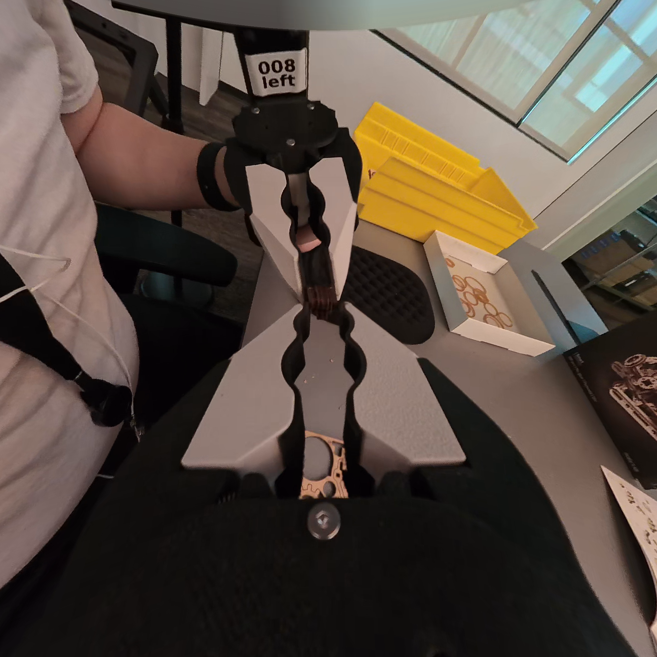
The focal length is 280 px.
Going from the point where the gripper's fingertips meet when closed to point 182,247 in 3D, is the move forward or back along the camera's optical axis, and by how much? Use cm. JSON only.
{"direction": "forward", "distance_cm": 25.2}

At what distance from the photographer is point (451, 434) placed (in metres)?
0.070

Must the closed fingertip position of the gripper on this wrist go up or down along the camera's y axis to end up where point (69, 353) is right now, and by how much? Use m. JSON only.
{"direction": "down", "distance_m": 0.029}

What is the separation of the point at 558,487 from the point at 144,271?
1254 millimetres

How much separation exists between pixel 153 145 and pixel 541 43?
3188mm

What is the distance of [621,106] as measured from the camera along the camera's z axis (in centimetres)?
235.3

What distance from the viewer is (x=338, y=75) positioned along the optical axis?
214.7cm

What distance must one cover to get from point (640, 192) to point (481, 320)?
139.80 inches

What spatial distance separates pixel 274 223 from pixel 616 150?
3.886 meters

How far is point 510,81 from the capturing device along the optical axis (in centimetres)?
223.7

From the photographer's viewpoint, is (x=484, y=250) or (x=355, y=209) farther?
(x=484, y=250)

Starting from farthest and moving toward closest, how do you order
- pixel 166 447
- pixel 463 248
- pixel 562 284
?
pixel 562 284 → pixel 463 248 → pixel 166 447

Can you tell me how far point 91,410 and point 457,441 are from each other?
244 mm

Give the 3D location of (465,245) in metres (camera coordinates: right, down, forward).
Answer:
(0.236, -0.143, 0.475)

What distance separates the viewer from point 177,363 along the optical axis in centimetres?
33.7

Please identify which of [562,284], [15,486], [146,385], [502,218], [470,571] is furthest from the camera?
[562,284]

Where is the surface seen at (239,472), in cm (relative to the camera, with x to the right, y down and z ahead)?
(-2.0, 3.3, 6.3)

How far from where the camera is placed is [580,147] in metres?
2.595

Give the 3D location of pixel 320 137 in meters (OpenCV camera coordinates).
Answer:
(-0.006, -0.132, 0.190)

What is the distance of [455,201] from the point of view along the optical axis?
1.341 feet

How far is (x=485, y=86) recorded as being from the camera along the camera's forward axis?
226.0 centimetres

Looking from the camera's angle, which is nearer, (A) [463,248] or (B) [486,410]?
(B) [486,410]

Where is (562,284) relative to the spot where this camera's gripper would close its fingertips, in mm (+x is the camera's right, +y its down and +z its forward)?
(565, -92, 511)

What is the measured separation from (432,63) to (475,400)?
2.895m

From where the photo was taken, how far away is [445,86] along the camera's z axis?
2.203 metres

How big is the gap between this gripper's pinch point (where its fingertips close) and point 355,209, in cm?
6.9

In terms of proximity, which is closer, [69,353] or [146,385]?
[69,353]
